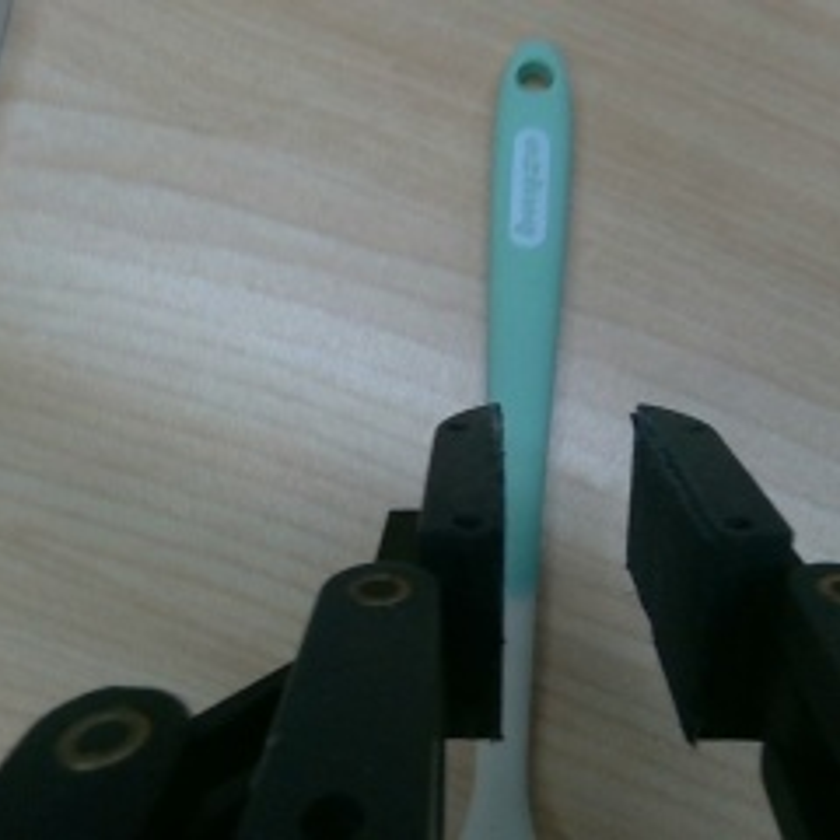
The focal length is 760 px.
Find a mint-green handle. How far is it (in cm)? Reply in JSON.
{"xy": [533, 124], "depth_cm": 14.4}
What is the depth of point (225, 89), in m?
0.153
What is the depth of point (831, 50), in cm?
15.5
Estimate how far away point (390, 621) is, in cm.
6.7
